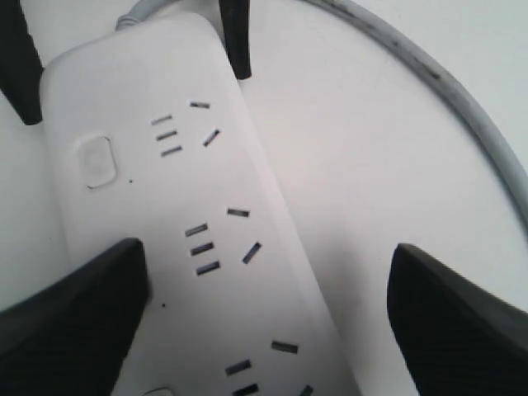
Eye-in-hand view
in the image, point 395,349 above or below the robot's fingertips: below
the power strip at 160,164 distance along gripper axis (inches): 0.8
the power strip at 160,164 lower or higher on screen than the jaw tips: higher
